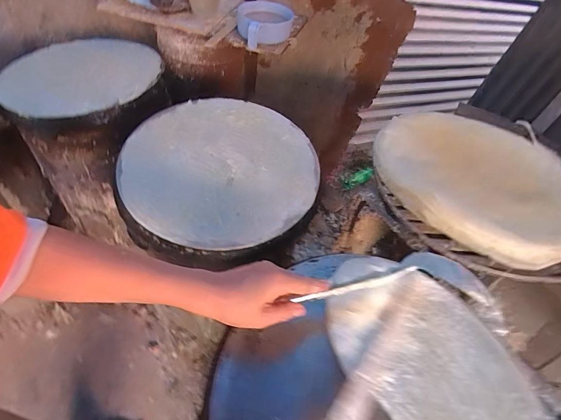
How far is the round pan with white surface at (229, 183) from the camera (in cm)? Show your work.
Edges: (114, 172), (319, 171)
True span: about 39.3 cm
Span in the image = sqrt((319 - 114)^2 + (172 - 171)^2) = 205 px
Focal length: about 330 px
Depth = focal length * true span / span in the image = 330 * 39.3 / 205 = 63.3 cm
